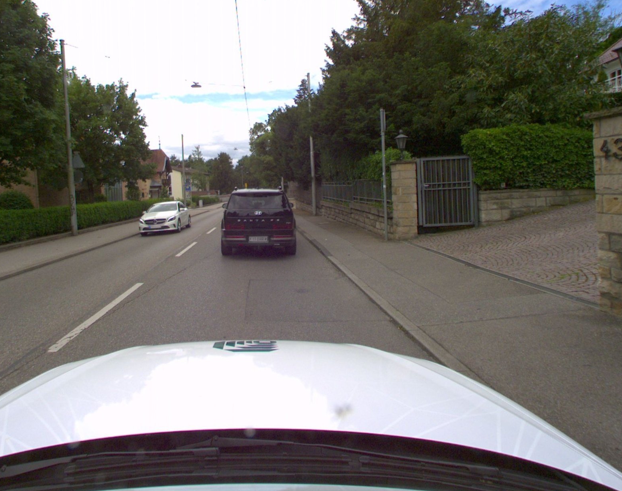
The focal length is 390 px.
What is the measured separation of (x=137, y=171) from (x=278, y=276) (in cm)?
2489

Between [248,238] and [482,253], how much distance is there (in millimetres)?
4805

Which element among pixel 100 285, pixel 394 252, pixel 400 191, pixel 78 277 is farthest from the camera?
pixel 400 191

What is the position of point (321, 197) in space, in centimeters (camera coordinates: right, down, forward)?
(43, -294, 2388)

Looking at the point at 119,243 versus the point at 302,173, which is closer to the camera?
the point at 119,243

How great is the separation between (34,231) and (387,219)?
1344 cm

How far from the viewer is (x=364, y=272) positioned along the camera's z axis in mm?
7582

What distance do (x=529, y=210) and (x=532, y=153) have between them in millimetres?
1447

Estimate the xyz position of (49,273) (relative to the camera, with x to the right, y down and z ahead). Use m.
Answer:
(-6.00, 0.69, 8.10)

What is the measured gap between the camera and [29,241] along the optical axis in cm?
1308

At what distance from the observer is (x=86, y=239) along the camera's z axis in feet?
48.9

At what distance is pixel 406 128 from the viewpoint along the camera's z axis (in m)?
12.5

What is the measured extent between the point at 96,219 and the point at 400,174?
1693 centimetres

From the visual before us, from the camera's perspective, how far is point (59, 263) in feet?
31.1

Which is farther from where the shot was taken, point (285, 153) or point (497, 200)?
point (285, 153)

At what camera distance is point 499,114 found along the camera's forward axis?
11412 millimetres

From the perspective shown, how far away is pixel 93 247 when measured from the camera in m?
12.3

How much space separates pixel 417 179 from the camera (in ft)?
35.7

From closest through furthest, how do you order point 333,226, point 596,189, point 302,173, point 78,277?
point 596,189, point 78,277, point 333,226, point 302,173

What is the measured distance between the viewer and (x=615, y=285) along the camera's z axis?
4776 mm

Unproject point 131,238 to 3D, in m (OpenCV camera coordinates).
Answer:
(-7.54, -0.22, 15.22)

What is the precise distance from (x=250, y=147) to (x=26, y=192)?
118 feet

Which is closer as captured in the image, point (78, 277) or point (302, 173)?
point (78, 277)
